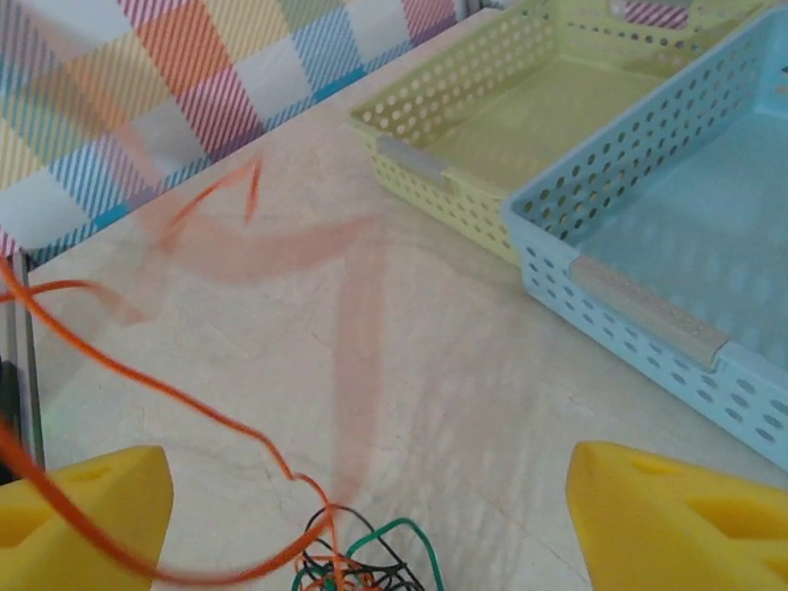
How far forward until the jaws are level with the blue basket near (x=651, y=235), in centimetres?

28.0 cm

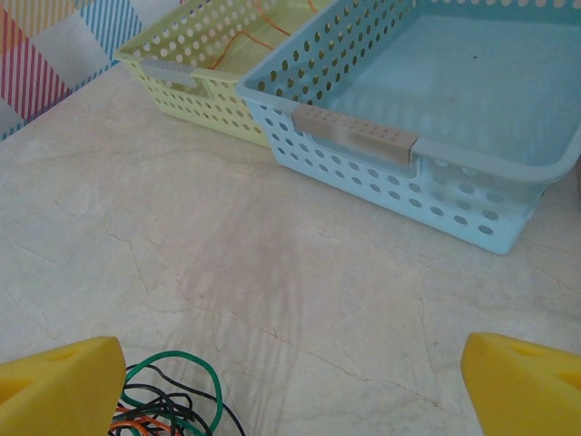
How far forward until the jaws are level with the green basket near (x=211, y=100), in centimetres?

27.0 cm

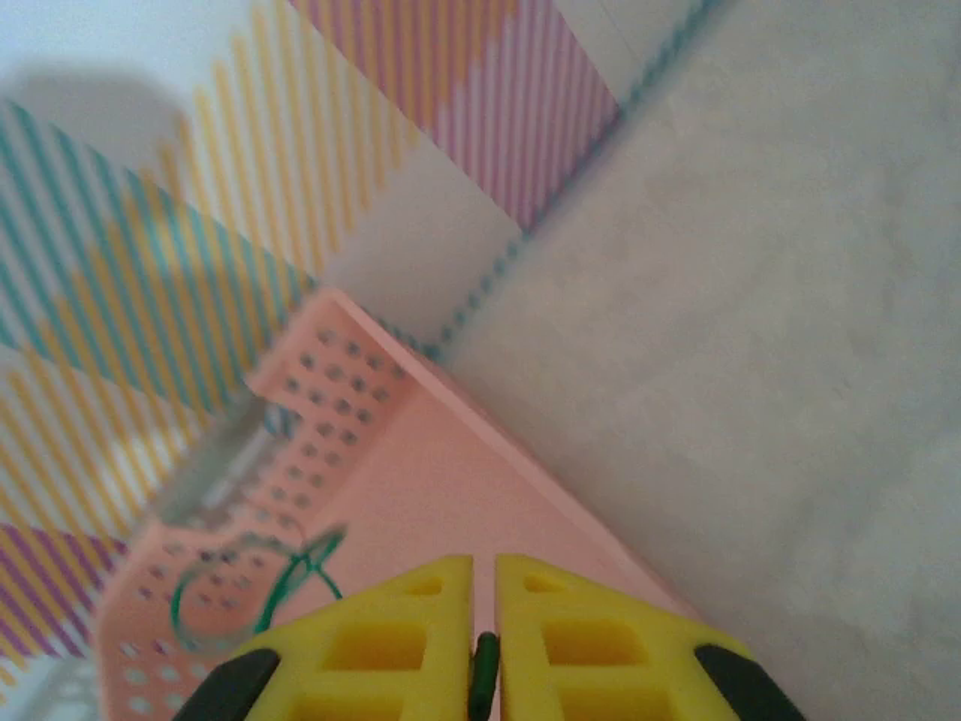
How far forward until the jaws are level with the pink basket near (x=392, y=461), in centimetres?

19.2 cm

